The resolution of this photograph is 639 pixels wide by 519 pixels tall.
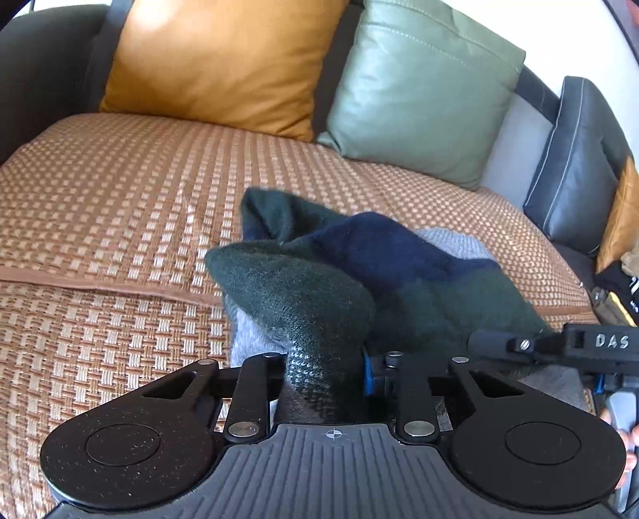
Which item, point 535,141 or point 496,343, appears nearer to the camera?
point 496,343

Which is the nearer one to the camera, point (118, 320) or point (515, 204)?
point (118, 320)

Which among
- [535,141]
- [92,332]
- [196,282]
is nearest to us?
[92,332]

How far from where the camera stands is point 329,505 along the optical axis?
0.131 feet

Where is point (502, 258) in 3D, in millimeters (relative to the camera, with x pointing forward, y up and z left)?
(418, 22, -266)

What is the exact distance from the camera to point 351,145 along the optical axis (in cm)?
50.9

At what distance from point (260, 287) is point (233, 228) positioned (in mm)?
145

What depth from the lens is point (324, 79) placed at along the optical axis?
0.46m

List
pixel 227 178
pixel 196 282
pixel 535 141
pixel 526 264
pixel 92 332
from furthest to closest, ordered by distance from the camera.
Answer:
pixel 535 141 → pixel 526 264 → pixel 227 178 → pixel 196 282 → pixel 92 332

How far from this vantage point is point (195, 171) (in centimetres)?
29.8

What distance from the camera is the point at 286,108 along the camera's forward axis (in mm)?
437

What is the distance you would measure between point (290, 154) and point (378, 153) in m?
0.19

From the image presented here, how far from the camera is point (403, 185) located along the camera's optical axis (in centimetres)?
47.2

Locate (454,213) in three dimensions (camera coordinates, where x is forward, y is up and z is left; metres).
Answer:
(0.456, 0.097, -0.198)

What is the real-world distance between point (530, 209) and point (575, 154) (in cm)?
23.9

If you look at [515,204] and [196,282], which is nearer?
[196,282]

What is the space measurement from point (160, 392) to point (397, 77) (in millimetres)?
554

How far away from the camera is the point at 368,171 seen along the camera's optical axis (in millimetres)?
486

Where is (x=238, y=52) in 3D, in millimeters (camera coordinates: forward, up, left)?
(350, 342, 148)

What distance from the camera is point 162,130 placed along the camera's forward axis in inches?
13.91

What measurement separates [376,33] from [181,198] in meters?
0.43

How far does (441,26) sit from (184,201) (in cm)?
52.8

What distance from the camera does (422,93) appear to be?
0.46 metres
